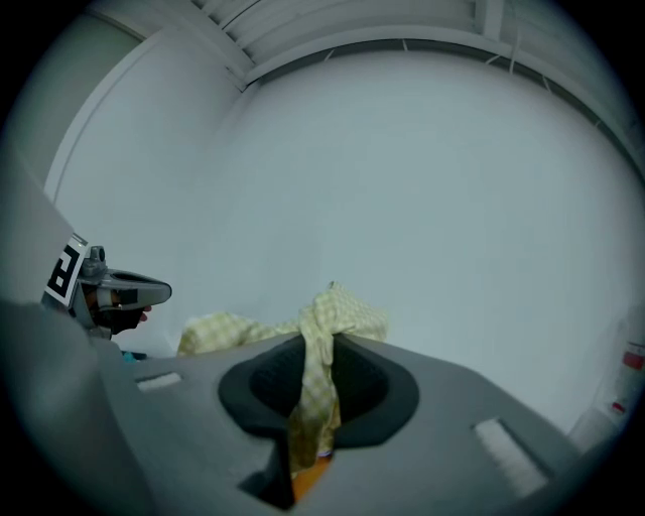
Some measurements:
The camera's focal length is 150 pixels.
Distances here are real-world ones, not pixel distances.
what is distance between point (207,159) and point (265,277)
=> 116 cm.
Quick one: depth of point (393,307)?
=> 37 cm.
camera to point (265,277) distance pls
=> 55 cm.
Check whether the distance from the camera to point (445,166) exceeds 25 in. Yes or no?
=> No.
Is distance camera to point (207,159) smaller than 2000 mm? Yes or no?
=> Yes.
